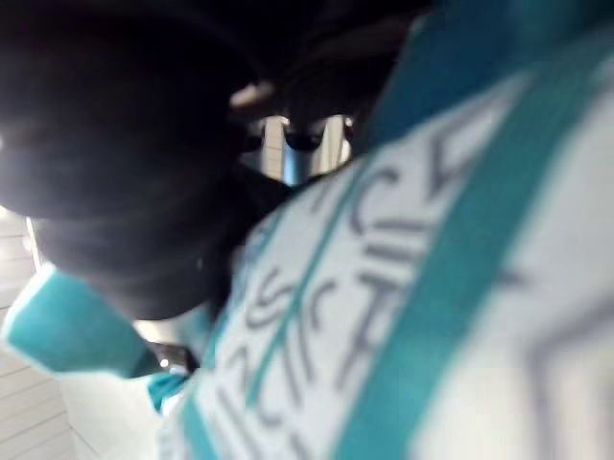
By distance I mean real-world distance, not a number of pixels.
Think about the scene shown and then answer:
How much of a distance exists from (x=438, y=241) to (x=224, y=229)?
1.83 inches

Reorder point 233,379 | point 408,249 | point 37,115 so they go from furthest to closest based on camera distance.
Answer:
1. point 233,379
2. point 408,249
3. point 37,115

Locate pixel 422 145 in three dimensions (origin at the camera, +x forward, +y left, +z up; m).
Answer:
(0.072, -0.031, 0.024)

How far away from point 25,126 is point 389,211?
6.1cm

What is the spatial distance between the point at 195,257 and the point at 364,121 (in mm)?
62

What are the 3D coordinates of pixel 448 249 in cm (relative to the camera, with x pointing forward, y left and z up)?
(6.2, -3.2, -0.2)

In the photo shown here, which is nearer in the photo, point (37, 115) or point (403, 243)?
point (37, 115)

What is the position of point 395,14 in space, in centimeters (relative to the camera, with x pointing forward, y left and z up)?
(6.5, -2.2, 5.1)

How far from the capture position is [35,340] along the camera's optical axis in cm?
8.7

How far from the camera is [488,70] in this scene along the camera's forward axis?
71mm

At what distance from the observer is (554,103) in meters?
0.057

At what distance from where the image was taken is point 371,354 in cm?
6.3

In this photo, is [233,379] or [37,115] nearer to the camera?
[37,115]

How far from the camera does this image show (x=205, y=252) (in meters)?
0.063

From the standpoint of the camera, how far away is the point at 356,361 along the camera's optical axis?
0.064 m

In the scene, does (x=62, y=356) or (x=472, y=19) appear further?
(x=62, y=356)

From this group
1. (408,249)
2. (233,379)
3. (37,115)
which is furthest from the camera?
(233,379)

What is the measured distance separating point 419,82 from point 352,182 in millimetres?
21

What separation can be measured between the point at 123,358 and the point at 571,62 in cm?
13.9

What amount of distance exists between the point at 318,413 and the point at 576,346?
1.93 inches

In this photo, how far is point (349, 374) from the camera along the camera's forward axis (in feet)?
0.203

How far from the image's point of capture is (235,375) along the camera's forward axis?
0.286 feet

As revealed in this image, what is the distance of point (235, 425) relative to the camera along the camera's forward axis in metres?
0.058
